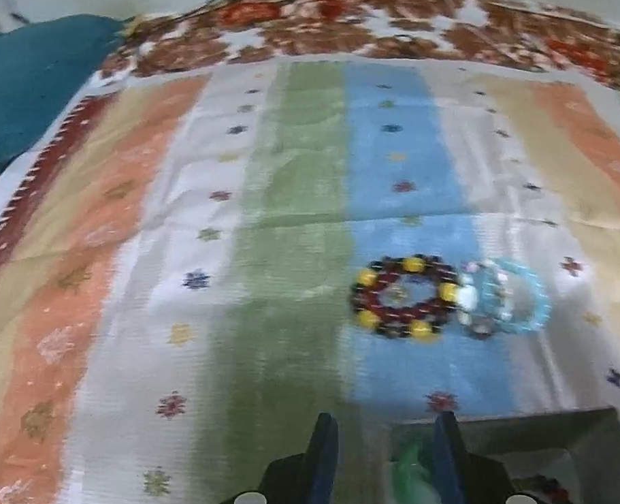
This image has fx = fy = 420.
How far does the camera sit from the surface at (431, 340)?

About 293 mm

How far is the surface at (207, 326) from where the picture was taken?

About 312 mm

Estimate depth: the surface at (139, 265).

About 363 mm

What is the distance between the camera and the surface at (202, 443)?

About 243 mm

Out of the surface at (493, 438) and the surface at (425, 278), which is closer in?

The surface at (493, 438)

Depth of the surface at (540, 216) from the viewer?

About 369 mm

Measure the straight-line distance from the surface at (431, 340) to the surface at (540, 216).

About 188 mm

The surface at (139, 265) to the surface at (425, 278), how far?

About 254 mm

